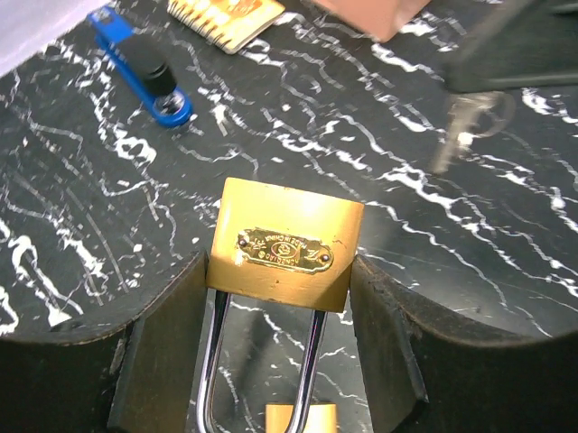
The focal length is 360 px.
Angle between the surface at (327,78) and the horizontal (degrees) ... 0°
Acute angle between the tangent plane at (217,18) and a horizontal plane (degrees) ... 1°
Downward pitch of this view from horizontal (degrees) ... 68°
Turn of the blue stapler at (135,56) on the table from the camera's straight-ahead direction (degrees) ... 40°
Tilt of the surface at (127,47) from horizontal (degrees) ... 9°
